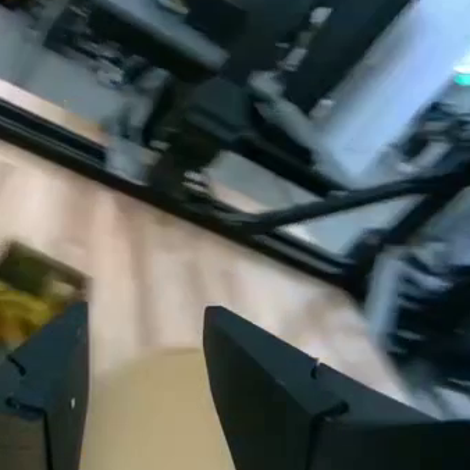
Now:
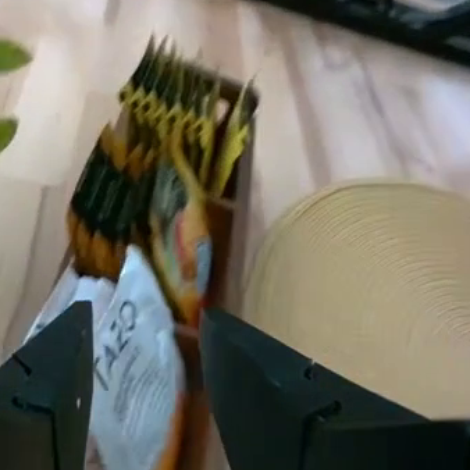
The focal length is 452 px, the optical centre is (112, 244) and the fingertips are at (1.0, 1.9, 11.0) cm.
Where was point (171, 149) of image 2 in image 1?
[16, 325]
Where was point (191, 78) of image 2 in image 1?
[41, 265]
